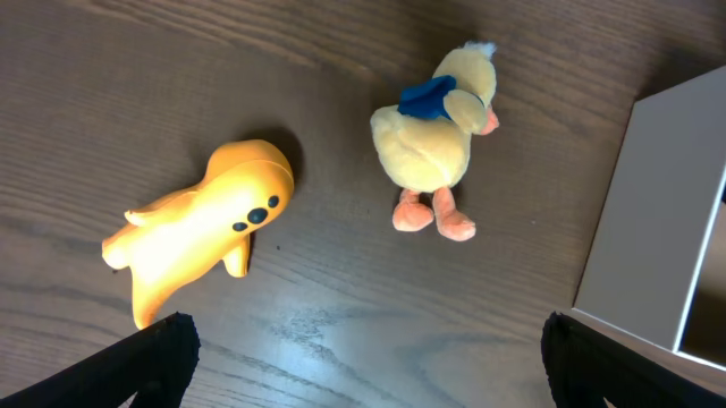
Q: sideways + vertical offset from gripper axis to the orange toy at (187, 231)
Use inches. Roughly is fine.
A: Left: 5 in / down: 2 in.
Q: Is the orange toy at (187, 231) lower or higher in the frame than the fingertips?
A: Higher.
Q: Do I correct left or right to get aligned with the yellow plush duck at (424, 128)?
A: Right.
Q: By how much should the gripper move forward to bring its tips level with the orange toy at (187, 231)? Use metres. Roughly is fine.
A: 0.14 m.
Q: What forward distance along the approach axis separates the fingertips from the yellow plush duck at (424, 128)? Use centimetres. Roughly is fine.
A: 18 cm.
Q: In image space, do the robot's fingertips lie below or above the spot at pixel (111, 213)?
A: Below.
